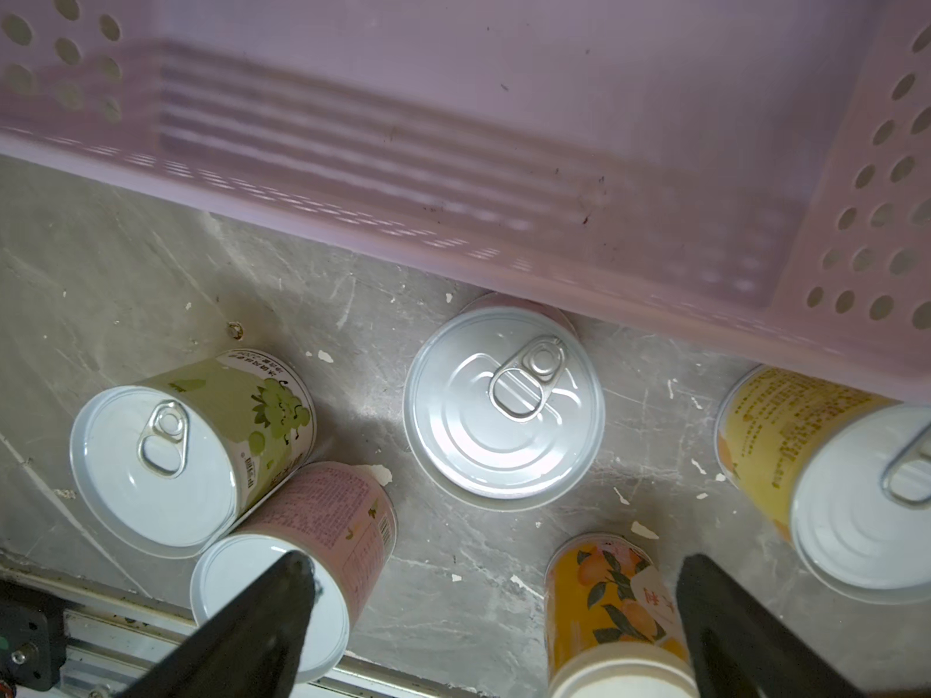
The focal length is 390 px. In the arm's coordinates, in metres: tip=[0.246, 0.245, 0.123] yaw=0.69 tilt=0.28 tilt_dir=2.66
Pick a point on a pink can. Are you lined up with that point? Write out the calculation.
Pink can: pixel (326, 515)
Going straight down, the gripper lands at: (505, 454)
Offset right in the image ≈ -0.089 m
Offset up in the image ≈ -0.045 m
Image right, in the arm's axes = (cos(yaw), sin(yaw)) = (cos(0.69), sin(0.69)) = (0.771, 0.637)
Image up, in the arm's axes = (-sin(yaw), cos(yaw)) = (-0.637, 0.771)
Move = offset right × image right + offset up × image up = -0.089 × (0.771, 0.637) + (-0.045) × (-0.637, 0.771) = (-0.040, -0.091) m
Goal = tip + move = (0.246, 0.245) + (-0.040, -0.091) = (0.206, 0.154) m
Length of the move = √((-0.040)² + (-0.091)²) = 0.099 m
Lined up (within 0.02 m)? 0.099 ≥ 0.02, so no
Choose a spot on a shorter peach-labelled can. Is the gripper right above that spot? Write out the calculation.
Shorter peach-labelled can: pixel (617, 650)
Going straight down, the gripper lands at: (505, 454)
Offset right in the image ≈ 0.047 m
Offset up in the image ≈ -0.074 m
Image right, in the arm's axes = (cos(yaw), sin(yaw)) = (cos(0.69), sin(0.69)) = (0.771, 0.637)
Image up, in the arm's axes = (-sin(yaw), cos(yaw)) = (-0.637, 0.771)
Move = offset right × image right + offset up × image up = 0.047 × (0.771, 0.637) + (-0.074) × (-0.637, 0.771) = (0.083, -0.027) m
Goal = tip + move = (0.246, 0.245) + (0.083, -0.027) = (0.329, 0.218) m
Length of the move = √(0.083² + (-0.027)²) = 0.087 m
Lined up (within 0.02 m)? 0.087 ≥ 0.02, so no
